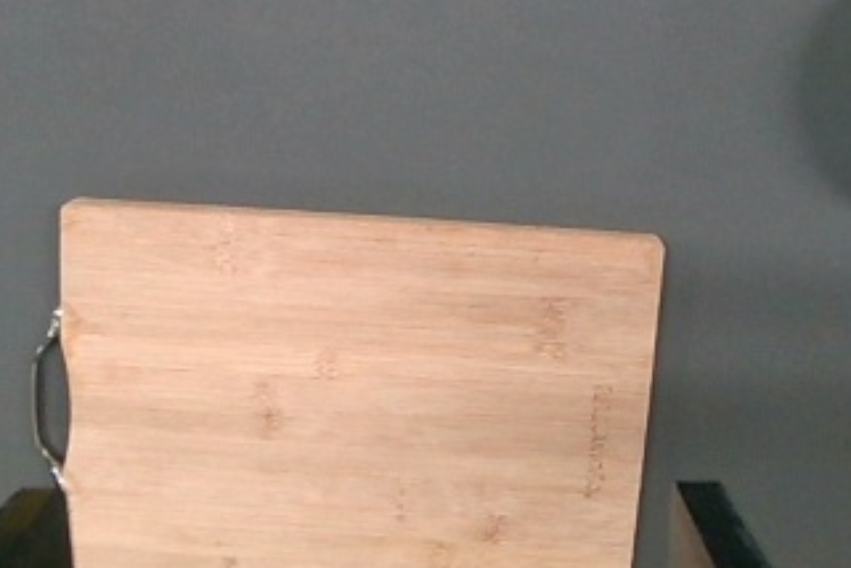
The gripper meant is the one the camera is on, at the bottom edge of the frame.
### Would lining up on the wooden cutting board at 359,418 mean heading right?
nope

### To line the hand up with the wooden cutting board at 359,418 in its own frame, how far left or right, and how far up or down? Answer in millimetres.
It's 36 millimetres left and 117 millimetres down.

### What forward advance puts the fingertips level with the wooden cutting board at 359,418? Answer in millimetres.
405 millimetres in the pointing direction.

